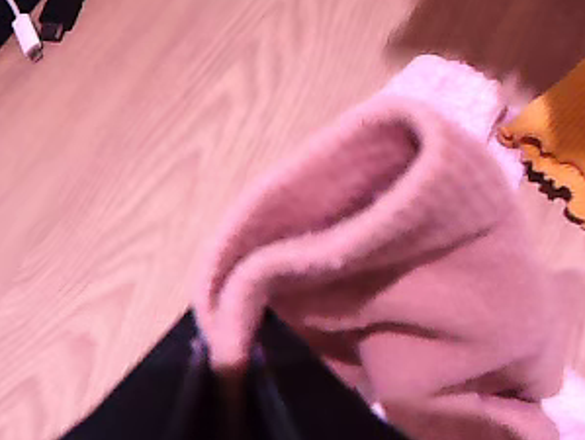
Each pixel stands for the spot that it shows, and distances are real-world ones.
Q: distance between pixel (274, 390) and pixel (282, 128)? Somewhere around 12.8 in.
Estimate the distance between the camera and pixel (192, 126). Pixel (192, 126) sits about 17.2 in away.
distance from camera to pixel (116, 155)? I'd say 17.4 in.
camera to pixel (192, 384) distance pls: About 4.2 in from the camera.
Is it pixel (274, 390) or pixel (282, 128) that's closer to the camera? The closer one is pixel (274, 390).
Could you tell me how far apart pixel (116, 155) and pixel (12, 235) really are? That's roughly 2.6 in.
